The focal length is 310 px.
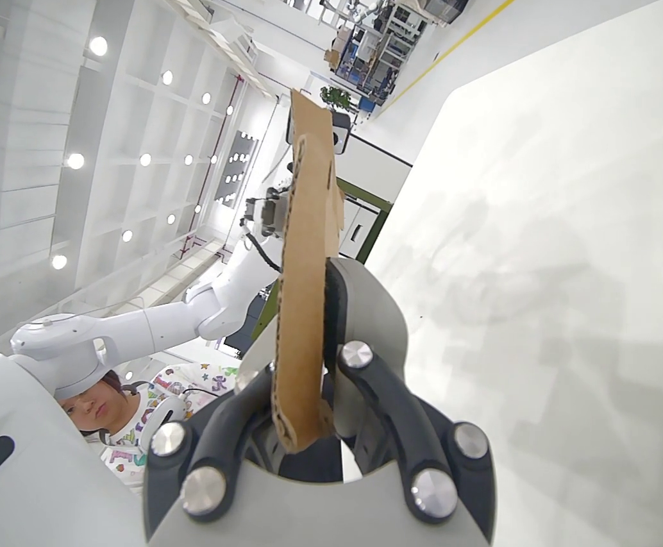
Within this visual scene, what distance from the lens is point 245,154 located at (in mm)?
6466

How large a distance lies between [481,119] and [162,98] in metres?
5.959

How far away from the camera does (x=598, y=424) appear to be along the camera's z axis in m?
0.152

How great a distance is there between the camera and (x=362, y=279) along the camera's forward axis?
3.91 inches

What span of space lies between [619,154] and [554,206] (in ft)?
0.184

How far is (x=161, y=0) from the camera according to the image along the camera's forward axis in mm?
3941

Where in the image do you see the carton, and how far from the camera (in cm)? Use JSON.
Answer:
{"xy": [304, 242], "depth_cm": 9.2}

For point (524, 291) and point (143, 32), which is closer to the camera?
point (524, 291)

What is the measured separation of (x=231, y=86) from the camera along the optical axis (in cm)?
617.5

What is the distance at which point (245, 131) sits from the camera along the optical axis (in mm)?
6334

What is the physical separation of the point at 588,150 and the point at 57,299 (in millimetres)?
6217

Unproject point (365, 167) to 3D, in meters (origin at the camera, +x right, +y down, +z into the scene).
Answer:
(0.167, -0.532, 1.507)

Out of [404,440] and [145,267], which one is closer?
[404,440]

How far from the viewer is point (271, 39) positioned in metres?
4.614

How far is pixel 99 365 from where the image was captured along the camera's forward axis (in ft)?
1.705

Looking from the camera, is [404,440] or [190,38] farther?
[190,38]

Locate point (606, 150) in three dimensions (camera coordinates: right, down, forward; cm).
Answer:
(20.4, -9.2, 20.9)

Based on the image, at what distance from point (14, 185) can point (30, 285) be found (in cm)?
140.5
